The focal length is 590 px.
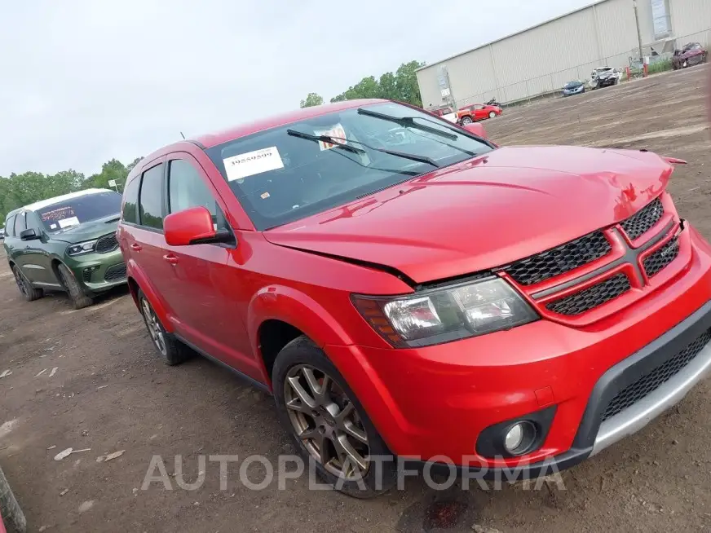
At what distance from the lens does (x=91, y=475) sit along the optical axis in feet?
11.8

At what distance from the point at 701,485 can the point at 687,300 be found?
75 cm

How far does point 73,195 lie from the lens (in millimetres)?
9932

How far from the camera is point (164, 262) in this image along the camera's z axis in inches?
157

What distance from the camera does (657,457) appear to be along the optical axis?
2.56 meters

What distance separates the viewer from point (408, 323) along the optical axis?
205 cm

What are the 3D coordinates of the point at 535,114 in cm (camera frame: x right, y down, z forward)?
(890, -753, 2918)

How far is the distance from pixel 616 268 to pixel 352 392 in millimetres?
1076

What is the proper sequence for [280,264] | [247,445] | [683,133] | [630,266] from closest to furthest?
[630,266], [280,264], [247,445], [683,133]

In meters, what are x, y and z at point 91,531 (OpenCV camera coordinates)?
(-1.35, 1.35, 3.00)

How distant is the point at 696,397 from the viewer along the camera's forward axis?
2936 millimetres

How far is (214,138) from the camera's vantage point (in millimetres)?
3539

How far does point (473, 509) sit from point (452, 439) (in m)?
0.61

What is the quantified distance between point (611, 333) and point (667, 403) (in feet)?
1.38

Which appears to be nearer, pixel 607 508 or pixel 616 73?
pixel 607 508

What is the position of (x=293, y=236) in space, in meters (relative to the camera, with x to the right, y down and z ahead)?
(-0.27, -0.13, 2.58)

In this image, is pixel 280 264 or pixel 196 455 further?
pixel 196 455

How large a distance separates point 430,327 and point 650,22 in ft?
193

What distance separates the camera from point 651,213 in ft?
7.93

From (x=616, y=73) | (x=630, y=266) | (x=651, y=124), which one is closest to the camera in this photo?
(x=630, y=266)

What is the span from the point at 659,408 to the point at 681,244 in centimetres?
75

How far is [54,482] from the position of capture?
11.8ft

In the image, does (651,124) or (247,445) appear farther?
(651,124)
